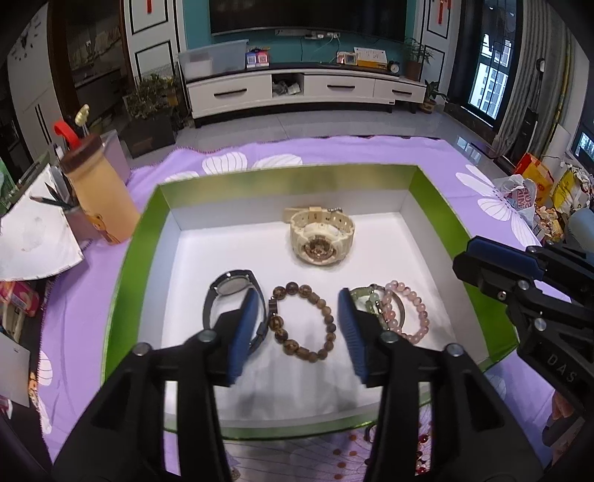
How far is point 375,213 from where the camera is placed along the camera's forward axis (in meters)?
0.265

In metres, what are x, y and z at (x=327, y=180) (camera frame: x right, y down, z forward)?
(0.030, -0.054, 0.220)

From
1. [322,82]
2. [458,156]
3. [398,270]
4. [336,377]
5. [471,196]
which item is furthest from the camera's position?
[322,82]

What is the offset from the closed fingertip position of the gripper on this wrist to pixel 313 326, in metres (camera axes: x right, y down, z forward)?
(0.015, 0.042, 0.050)

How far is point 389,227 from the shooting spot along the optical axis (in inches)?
9.94

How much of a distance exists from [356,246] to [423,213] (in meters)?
0.083

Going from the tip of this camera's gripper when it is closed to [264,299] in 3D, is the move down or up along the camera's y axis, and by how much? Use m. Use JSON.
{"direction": "down", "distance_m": 0.022}

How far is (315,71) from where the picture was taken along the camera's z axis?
4.420ft

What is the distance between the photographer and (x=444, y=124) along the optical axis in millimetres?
1805

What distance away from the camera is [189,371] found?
0.184 ft

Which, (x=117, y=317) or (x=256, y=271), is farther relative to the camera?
(x=256, y=271)

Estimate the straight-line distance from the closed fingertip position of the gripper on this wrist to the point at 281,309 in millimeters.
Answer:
69

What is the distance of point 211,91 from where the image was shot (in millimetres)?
1287

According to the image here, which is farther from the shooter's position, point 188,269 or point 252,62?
point 252,62

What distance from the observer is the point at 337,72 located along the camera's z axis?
1.376 metres

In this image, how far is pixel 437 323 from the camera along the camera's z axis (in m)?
0.174

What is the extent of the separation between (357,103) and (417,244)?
185.0 centimetres

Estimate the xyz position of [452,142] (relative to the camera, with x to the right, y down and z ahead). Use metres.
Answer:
(1.336, -0.795, 1.507)

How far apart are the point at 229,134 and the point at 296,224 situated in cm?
141.2

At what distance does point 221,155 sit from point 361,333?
0.364m

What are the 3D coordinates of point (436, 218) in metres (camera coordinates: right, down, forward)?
(0.137, -0.017, 0.194)

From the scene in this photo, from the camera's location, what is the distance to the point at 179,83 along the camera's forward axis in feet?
4.169

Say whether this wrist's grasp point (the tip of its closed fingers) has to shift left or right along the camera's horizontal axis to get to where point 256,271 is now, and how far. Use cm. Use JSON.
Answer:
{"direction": "left", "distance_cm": 3.9}

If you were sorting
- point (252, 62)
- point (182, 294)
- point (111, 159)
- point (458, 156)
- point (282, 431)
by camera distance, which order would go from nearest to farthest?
1. point (282, 431)
2. point (182, 294)
3. point (111, 159)
4. point (458, 156)
5. point (252, 62)

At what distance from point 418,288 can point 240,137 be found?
4.651 ft

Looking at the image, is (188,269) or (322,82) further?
(322,82)

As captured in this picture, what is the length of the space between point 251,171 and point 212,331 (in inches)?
6.17
